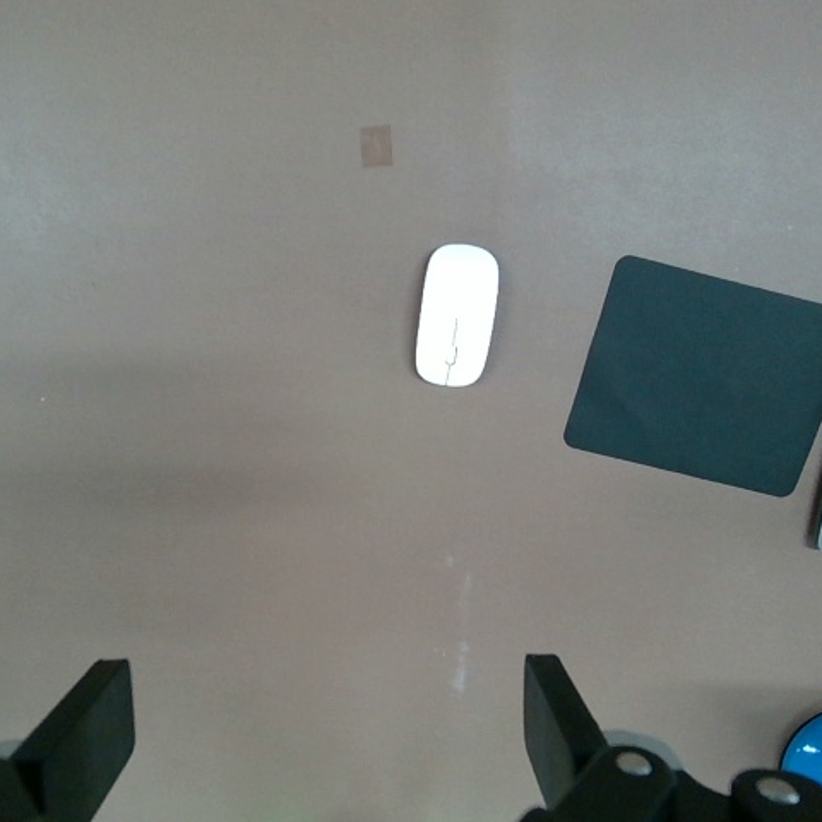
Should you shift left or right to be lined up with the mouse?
Right
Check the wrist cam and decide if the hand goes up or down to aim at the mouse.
Up
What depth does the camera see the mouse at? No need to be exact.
0.52 m
